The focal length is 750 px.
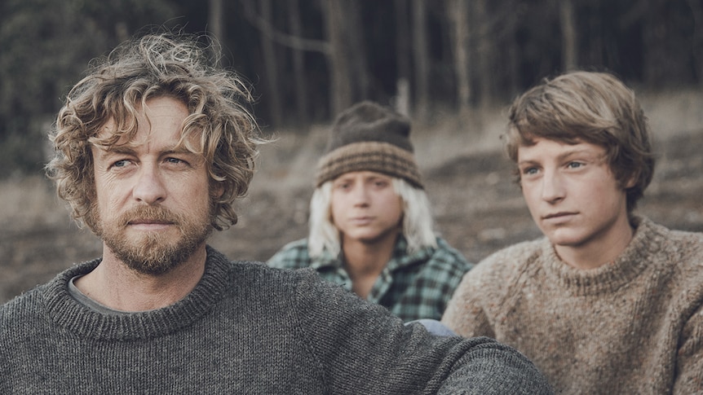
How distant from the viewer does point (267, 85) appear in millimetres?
27922

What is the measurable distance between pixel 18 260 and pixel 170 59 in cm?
674

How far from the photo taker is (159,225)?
2.14 m

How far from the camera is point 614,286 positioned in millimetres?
2727

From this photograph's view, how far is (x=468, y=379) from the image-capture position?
81.1 inches

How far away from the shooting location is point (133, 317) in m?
2.12

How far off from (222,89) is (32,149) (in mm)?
16702

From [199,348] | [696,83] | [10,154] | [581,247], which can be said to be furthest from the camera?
[696,83]

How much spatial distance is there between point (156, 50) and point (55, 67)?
54.8 ft

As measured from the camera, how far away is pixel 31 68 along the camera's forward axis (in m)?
18.1

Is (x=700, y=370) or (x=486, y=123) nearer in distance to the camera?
(x=700, y=370)

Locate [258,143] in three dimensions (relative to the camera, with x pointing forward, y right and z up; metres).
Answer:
(2.57, -0.32, 0.18)

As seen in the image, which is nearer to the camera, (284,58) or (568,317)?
(568,317)

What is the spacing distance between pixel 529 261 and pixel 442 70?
25465 mm

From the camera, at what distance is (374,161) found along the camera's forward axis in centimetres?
394

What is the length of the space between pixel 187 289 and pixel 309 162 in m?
10.6

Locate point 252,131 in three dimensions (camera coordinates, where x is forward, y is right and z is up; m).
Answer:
(2.58, -0.34, 0.23)

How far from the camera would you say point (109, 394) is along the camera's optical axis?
2070mm

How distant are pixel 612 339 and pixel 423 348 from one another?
0.87 meters

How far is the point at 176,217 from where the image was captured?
2156 millimetres

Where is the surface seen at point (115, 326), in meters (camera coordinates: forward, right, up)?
(2.10, -0.66, -0.36)

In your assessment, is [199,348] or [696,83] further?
[696,83]

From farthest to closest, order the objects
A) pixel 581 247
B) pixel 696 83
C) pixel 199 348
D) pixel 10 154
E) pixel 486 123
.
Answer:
pixel 696 83
pixel 10 154
pixel 486 123
pixel 581 247
pixel 199 348
